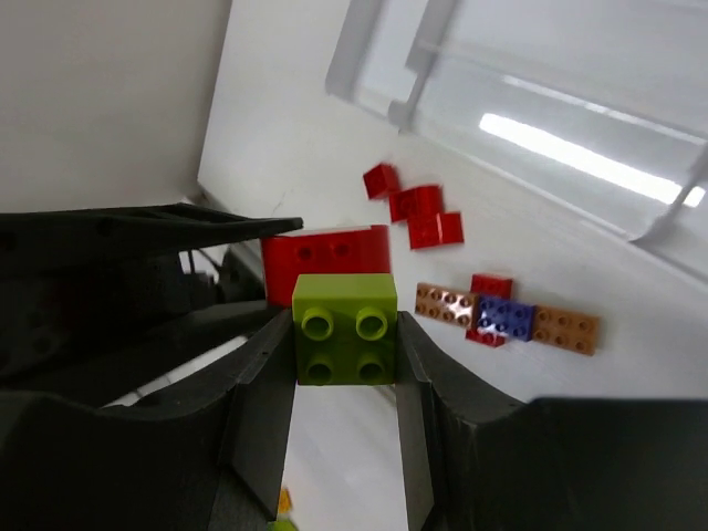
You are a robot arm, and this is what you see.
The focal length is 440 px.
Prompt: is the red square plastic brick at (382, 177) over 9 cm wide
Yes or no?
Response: No

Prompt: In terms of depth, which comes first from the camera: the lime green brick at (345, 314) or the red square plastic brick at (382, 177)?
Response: The lime green brick

